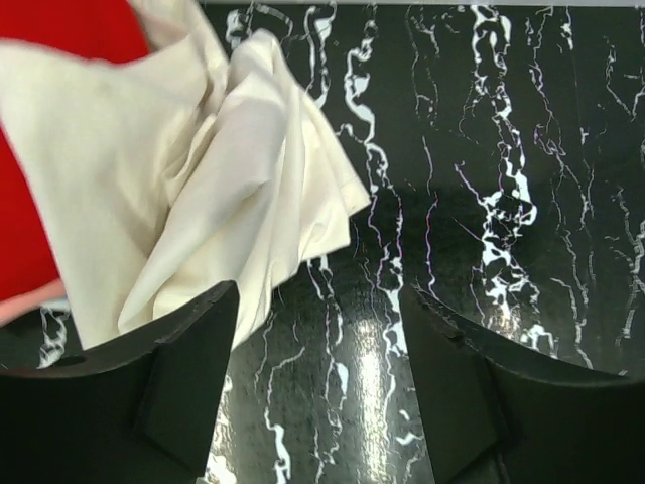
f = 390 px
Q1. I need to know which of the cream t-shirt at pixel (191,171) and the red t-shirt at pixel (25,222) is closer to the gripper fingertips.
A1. The cream t-shirt

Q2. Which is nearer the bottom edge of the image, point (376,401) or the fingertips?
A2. Point (376,401)

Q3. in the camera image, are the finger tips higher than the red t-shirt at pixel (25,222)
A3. No

